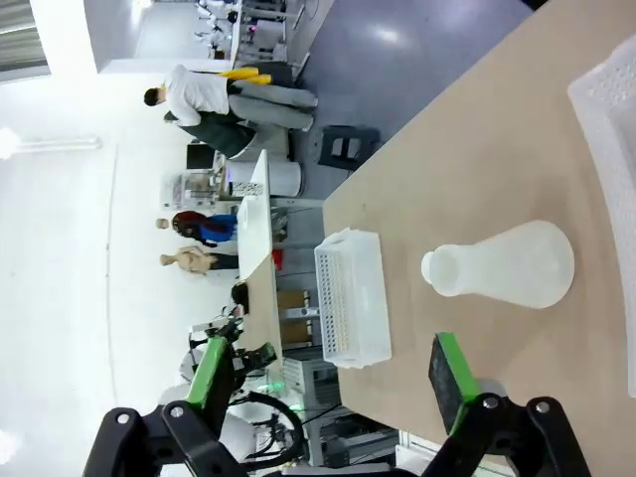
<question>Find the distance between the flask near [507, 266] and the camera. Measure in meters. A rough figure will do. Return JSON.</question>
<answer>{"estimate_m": 0.3}</answer>
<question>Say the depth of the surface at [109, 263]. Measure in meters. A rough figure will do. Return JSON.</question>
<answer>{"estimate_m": 4.1}</answer>
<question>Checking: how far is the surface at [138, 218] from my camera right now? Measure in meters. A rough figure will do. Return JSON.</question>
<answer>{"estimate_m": 4.5}</answer>
